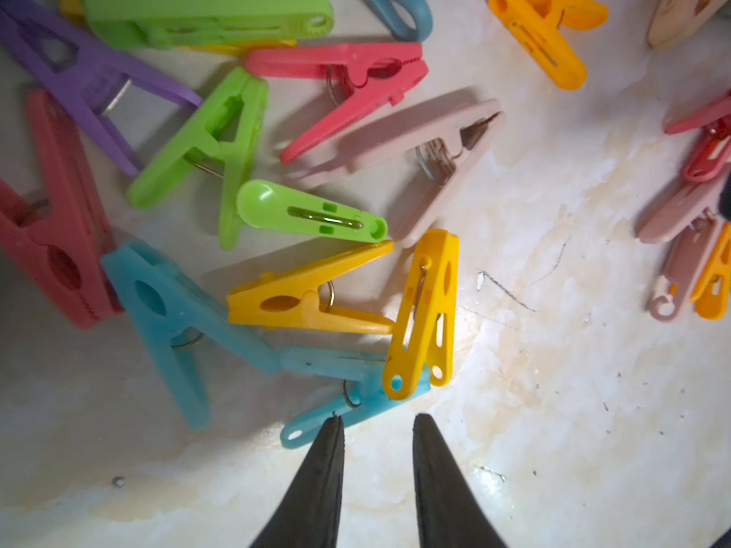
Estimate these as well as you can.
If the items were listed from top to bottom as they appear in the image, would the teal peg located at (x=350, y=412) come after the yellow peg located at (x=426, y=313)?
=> yes
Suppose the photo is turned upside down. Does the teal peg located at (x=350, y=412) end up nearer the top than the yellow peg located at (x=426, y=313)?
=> yes
